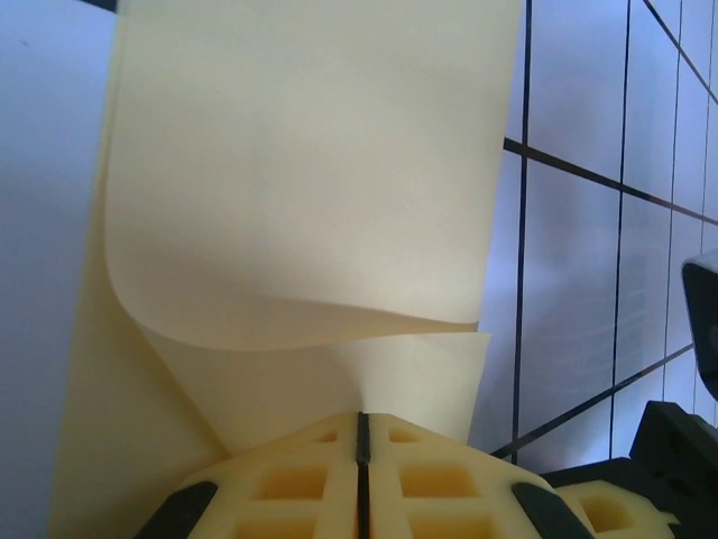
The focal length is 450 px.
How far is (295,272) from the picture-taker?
0.288 ft

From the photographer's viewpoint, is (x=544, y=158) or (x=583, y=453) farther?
(x=583, y=453)

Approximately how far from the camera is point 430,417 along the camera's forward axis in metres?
0.119

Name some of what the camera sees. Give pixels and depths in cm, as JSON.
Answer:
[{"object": "sheet", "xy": [303, 168], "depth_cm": 8.8}]

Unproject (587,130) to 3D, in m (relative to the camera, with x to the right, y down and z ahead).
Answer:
(0.097, -0.059, 0.185)

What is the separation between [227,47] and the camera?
76 mm

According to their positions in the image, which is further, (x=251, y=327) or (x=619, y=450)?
(x=619, y=450)

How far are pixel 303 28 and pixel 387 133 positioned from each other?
29 mm

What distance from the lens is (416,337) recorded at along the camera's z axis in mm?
114

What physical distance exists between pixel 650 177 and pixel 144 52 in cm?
27.0

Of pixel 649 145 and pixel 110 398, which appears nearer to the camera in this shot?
pixel 110 398

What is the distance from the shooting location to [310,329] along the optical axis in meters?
0.091

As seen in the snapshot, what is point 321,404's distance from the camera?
0.306 ft

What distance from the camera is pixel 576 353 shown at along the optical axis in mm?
185

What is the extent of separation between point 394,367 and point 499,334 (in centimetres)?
5.0

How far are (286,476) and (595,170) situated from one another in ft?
0.603

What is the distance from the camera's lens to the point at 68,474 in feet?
0.206

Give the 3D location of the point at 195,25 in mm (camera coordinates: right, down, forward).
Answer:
(-26, -41, 72)
